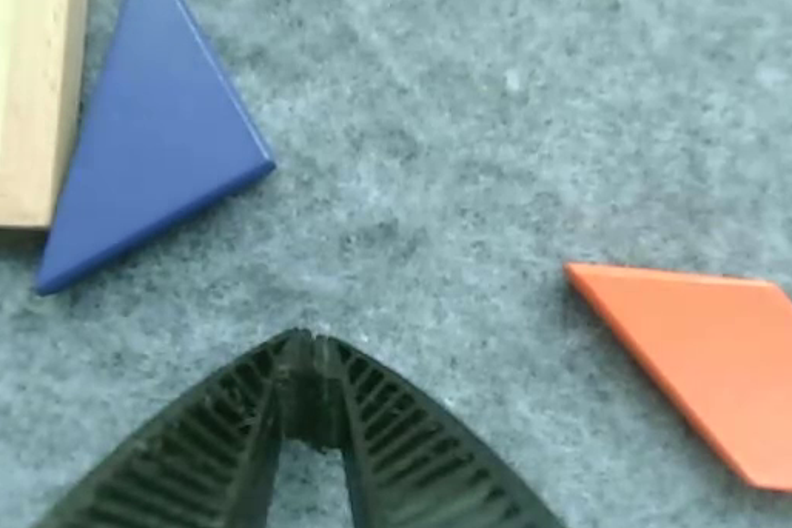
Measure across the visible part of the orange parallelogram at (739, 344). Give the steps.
Real size ≈ 2.7 cm
Endpoints: (671, 403), (791, 301)
Size in the image = √((791 − 671)² + (403 − 301)²) = 157 px
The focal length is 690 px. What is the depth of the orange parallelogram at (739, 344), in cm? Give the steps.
Depth = focal length × real size / size in the image = 690 × 2.7 / 157 = 11.9 cm
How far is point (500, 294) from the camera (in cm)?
13.0
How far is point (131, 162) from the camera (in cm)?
12.3
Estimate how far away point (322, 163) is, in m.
0.132
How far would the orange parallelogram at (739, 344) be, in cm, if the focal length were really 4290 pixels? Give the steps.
Depth = focal length × real size / size in the image = 4290 × 2.7 / 157 = 73.8 cm
